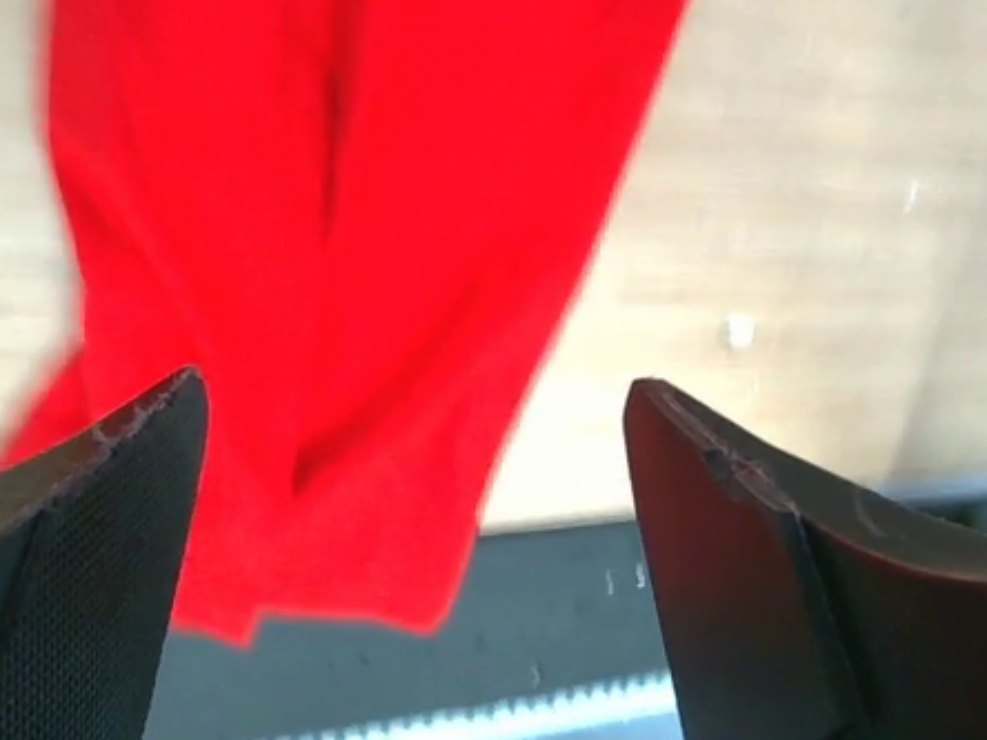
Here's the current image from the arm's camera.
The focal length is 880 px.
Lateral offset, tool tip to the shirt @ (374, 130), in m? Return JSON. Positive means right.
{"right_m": -0.019}

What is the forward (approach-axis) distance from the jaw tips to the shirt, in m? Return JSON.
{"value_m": 0.159}

